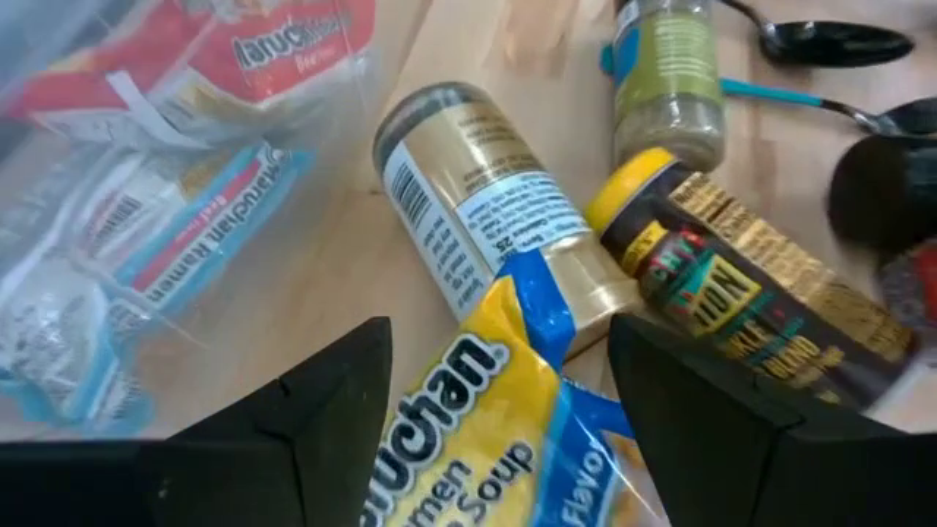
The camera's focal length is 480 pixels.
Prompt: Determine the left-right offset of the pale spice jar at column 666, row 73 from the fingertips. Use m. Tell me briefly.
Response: Close to 0.077 m right.

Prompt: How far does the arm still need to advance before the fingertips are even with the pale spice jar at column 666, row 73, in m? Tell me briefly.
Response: About 0.126 m along the axis.

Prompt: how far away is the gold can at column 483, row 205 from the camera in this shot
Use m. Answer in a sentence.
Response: I'd say 0.162 m.

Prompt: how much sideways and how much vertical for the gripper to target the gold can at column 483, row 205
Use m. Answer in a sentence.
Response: Move 0.004 m left and 0.017 m up to align with the gold can at column 483, row 205.

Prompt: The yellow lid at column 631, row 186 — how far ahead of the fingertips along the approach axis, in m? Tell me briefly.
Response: Close to 0.086 m.

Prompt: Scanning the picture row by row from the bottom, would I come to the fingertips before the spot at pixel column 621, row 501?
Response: No.

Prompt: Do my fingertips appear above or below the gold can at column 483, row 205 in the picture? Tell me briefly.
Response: The fingertips appear below the gold can at column 483, row 205 in the picture.

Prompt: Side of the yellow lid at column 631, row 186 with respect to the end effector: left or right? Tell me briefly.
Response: Hmm, right.

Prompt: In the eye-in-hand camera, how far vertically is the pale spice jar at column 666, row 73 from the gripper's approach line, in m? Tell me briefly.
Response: Roughly 0.060 m up.

